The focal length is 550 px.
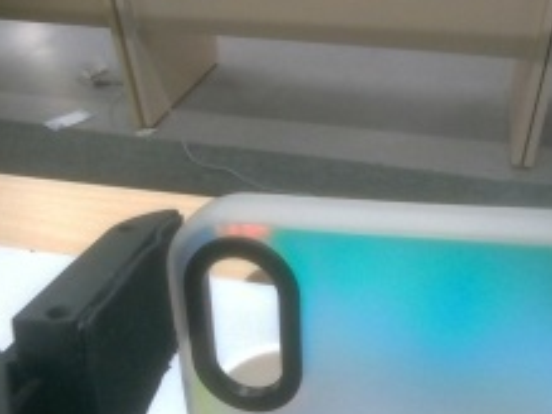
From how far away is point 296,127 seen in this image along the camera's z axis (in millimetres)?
1793

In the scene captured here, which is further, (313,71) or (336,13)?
(313,71)

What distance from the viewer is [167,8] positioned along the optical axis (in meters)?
1.583

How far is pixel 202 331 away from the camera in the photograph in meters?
0.077

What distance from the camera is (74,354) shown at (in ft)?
0.228

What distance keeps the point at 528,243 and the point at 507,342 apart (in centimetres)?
1.4

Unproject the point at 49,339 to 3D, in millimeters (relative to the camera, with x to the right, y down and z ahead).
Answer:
(-27, 16, 69)

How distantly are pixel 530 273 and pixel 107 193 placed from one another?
1.313ft

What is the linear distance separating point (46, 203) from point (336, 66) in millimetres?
1881

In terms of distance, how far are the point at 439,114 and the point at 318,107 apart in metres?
0.418

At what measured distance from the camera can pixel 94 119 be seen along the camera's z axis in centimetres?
189.0

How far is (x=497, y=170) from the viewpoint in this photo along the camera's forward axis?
155.1 centimetres

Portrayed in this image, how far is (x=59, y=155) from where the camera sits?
1.723 metres

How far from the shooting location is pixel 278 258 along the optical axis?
0.070 meters

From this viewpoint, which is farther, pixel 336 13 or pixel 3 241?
pixel 336 13

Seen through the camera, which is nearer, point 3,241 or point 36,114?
point 3,241

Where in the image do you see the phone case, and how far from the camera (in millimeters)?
(417, 367), 73 millimeters

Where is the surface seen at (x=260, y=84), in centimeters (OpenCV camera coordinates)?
(-5.1, -45.6, 206.1)
